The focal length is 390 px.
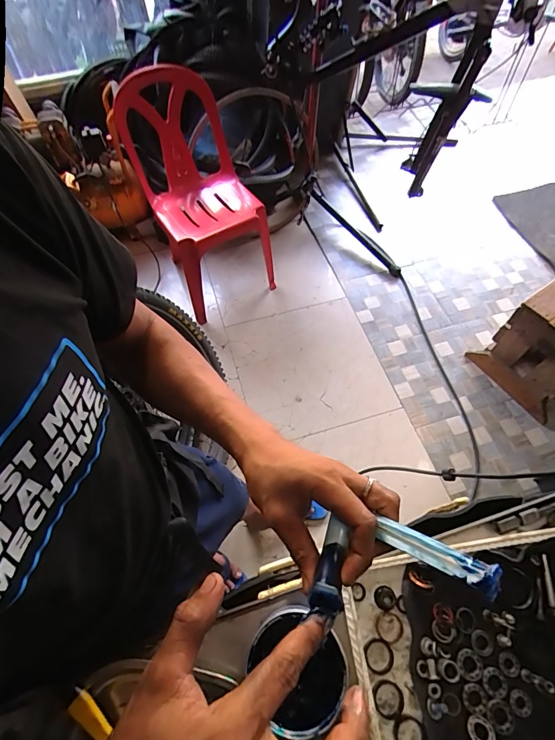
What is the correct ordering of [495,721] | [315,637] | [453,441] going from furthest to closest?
[453,441], [495,721], [315,637]

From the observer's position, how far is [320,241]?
206.6cm

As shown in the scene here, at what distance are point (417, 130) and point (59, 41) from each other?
2086 millimetres

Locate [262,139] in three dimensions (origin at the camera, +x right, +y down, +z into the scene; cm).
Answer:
(-7.2, -110.3, 184.0)

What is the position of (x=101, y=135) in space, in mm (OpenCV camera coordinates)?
(-745, -994, 1633)

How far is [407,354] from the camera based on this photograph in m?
1.669

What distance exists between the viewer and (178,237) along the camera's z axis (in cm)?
142.3

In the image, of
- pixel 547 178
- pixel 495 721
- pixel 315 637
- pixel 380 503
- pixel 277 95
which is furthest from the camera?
pixel 547 178

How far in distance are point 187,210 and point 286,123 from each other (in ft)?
2.252

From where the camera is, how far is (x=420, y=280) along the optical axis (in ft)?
6.122

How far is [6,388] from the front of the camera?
21.4 cm

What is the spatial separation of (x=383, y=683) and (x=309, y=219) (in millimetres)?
2021

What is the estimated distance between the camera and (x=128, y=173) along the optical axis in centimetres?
172.3

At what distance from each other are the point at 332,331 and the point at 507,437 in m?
0.808

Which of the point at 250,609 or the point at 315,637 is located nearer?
the point at 315,637

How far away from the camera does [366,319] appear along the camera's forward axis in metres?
1.759

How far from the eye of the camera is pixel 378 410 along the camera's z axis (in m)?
1.536

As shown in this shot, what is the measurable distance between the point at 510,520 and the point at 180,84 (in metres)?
1.638

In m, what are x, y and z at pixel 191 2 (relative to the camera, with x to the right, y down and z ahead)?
(-0.355, -1.510, 1.584)

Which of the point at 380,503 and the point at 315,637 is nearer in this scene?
the point at 315,637

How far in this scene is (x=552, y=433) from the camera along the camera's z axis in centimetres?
148.1

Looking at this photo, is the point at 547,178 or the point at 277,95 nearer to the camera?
the point at 277,95

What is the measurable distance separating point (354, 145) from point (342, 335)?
1.380 metres
